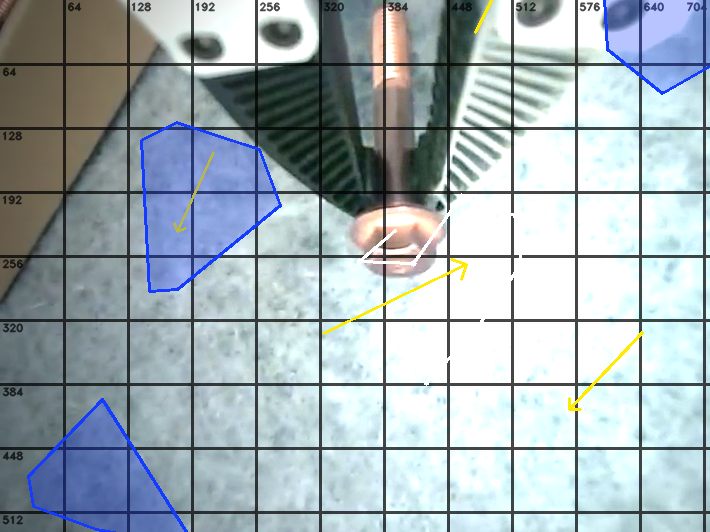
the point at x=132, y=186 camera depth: 17 centimeters
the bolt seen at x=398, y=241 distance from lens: 11 centimeters
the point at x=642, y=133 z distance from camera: 12 centimeters
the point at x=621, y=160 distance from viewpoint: 12 centimeters
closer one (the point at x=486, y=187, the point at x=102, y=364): The point at x=486, y=187
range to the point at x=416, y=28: 14 centimeters
